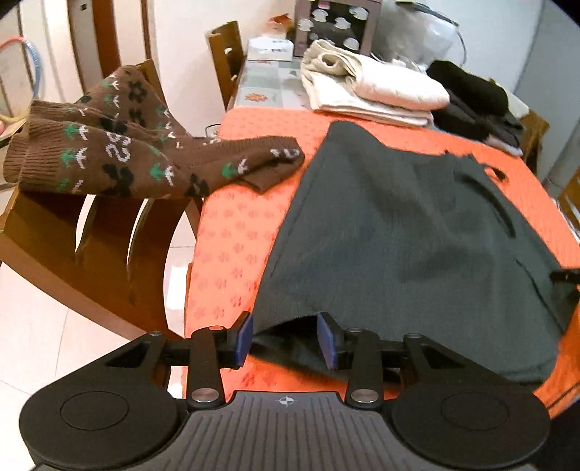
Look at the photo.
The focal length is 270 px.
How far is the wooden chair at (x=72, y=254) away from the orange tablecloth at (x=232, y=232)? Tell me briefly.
17.6 centimetres
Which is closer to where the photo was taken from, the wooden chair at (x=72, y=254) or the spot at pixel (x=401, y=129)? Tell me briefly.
Pretty sure it's the wooden chair at (x=72, y=254).
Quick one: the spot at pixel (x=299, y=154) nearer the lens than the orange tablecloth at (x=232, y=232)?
no
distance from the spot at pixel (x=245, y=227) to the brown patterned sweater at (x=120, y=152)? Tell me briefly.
It's about 16.2 centimetres.
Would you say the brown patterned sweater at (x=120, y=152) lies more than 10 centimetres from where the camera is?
yes
